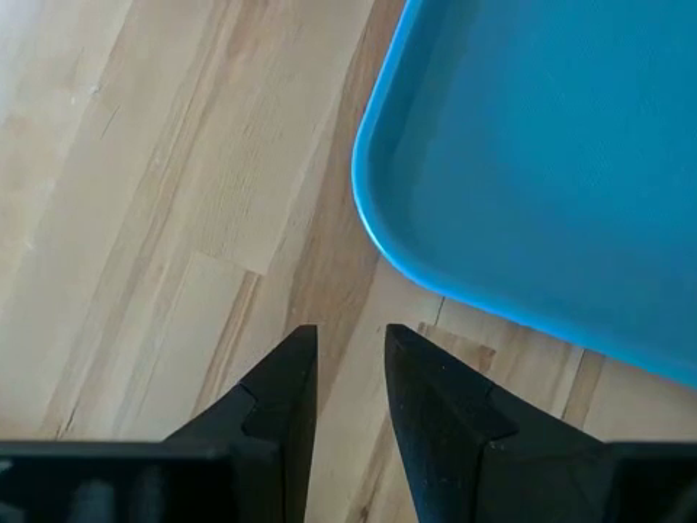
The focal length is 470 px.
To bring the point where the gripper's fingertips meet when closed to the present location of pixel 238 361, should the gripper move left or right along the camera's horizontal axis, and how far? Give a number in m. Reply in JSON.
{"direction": "left", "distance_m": 0.063}

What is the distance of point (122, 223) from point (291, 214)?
97mm

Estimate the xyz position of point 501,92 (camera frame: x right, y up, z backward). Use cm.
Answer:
(8.6, 9.5, -27.2)

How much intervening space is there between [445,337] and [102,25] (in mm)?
269

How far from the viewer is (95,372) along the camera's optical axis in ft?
0.832

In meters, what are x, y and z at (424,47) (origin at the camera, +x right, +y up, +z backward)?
(0.042, 0.121, -0.269)

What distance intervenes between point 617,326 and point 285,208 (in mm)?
193

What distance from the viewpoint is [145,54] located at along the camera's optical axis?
0.879 feet

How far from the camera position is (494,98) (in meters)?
0.271

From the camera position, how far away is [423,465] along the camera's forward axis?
0.269ft

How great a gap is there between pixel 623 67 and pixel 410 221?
14.9 centimetres

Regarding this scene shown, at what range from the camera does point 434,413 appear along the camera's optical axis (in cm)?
7.5

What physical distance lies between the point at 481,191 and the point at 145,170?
190 mm

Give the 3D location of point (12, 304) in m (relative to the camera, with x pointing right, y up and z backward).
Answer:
(-0.193, -0.025, -0.254)

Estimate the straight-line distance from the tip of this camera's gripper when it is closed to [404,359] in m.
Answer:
0.023

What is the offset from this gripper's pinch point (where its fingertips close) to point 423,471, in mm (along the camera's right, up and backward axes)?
(11, -16, 28)

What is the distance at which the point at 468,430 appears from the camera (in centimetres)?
6.4

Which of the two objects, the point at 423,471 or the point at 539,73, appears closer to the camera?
the point at 423,471

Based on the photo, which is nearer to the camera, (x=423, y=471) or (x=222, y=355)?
(x=423, y=471)

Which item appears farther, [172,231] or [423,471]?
[172,231]

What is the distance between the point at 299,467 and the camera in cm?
7.2

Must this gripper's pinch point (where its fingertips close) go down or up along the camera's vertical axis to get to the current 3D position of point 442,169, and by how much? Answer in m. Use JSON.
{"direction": "up", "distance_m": 0.071}

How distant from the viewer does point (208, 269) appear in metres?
0.260

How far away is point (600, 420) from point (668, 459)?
0.258m

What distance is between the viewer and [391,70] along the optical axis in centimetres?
25.6
